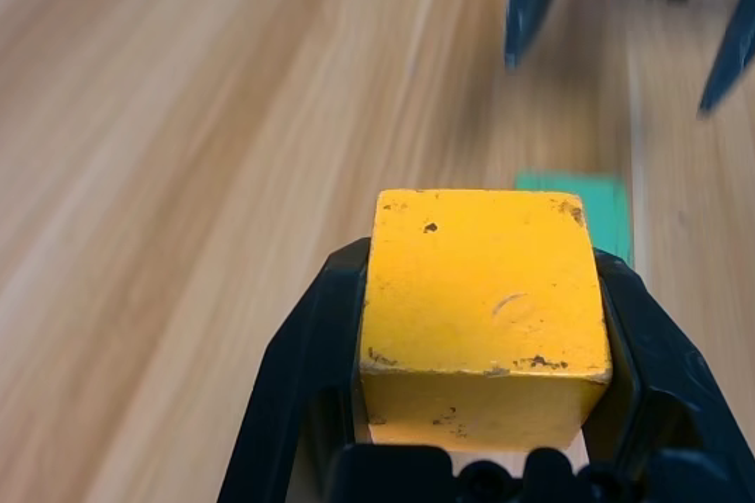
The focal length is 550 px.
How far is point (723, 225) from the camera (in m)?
0.287
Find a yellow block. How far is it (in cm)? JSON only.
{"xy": [482, 304], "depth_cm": 9.4}
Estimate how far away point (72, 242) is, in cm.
29.6
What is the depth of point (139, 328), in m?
0.266
